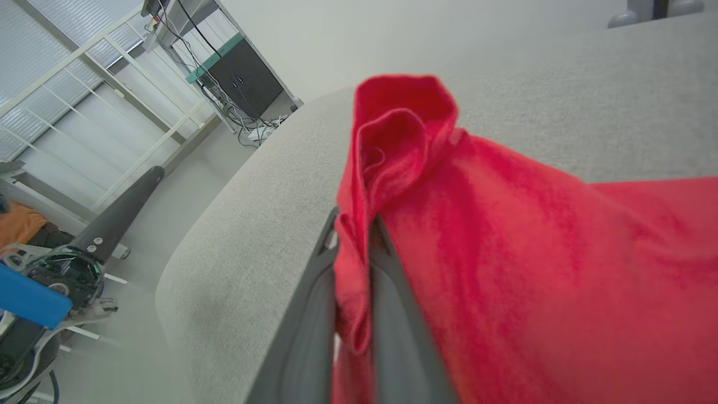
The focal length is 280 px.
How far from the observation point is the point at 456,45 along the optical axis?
0.628 meters

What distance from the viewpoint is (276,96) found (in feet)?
6.636

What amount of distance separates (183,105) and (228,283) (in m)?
3.351

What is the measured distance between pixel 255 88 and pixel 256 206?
182.2 centimetres

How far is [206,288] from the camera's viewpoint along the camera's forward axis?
316 millimetres

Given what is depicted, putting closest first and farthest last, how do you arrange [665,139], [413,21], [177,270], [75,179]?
[665,139], [177,270], [413,21], [75,179]

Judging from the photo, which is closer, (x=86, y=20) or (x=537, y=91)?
(x=537, y=91)

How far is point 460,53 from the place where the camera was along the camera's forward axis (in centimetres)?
63.6

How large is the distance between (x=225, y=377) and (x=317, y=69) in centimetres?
92.6

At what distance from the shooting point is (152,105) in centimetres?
277.6

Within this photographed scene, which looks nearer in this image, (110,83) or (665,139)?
(665,139)

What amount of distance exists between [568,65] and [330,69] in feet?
2.547

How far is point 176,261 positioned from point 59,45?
326.5 cm

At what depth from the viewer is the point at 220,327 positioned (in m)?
0.261

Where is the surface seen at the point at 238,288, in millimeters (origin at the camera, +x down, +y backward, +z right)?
(93, -279, -123)

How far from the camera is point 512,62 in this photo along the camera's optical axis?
0.294 m

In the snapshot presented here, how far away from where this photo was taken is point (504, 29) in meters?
0.550

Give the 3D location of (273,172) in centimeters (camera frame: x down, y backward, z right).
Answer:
(-3.9, -42.0, -12.9)

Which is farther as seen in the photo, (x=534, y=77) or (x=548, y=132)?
(x=534, y=77)

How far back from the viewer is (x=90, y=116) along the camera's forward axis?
8.242ft

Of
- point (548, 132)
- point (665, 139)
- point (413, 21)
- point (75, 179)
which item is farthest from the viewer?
point (75, 179)

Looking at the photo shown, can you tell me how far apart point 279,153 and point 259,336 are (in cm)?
31.1

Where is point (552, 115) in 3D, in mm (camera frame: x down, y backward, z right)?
(-63, -207, 149)
